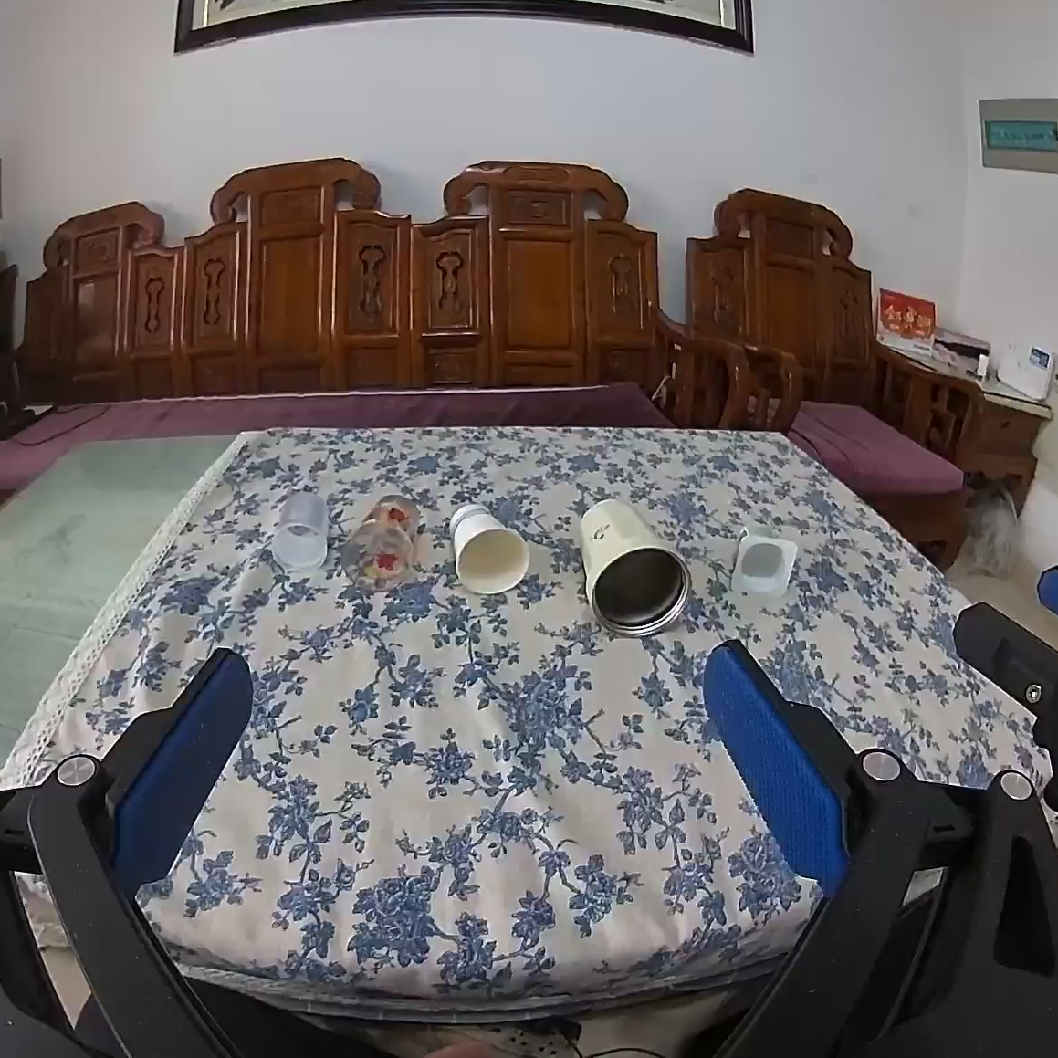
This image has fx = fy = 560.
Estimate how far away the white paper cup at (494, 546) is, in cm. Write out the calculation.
Real span ≈ 7.1 cm
Edge pixels: (453, 553), (525, 542)
Apparent span = √((525 - 453)² + (553 - 542)²) = 73 px
Distance from the camera = focal length × real span / apparent span = 560 × 7.1 / 73 = 54.5 cm
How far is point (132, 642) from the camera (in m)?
0.45
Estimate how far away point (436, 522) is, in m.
0.67
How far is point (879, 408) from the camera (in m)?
1.47
